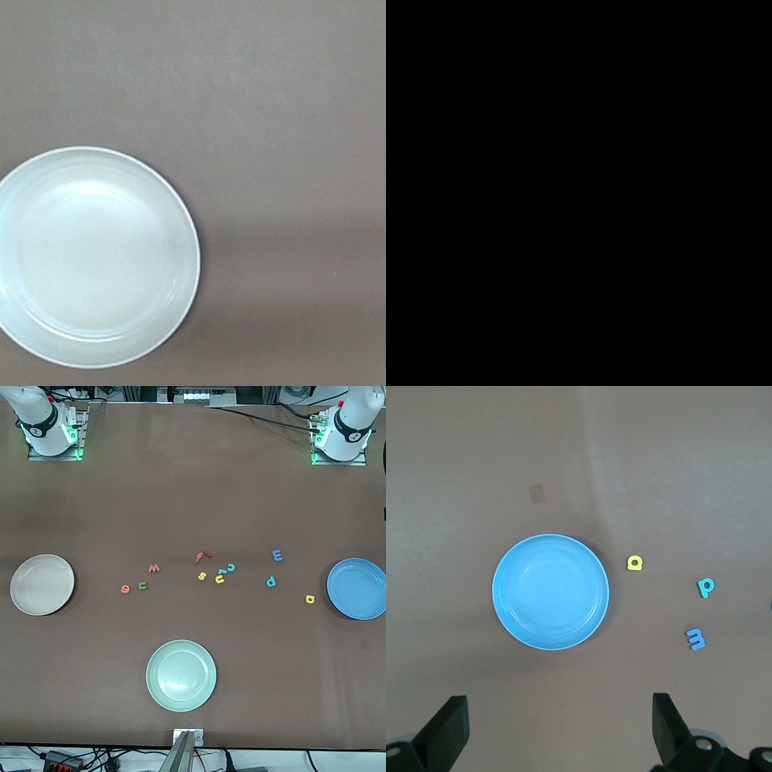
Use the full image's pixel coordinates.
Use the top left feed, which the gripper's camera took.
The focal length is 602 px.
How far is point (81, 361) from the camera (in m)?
0.54
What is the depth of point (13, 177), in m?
0.51
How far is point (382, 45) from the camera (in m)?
0.52
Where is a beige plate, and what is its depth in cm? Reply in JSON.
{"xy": [85, 259], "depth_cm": 54.4}
